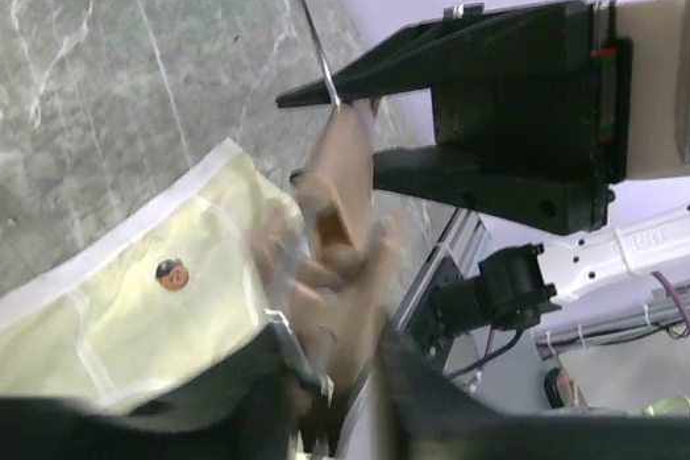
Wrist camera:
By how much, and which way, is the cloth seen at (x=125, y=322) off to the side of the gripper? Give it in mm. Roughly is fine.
135 left
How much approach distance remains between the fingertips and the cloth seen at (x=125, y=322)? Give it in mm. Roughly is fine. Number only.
83
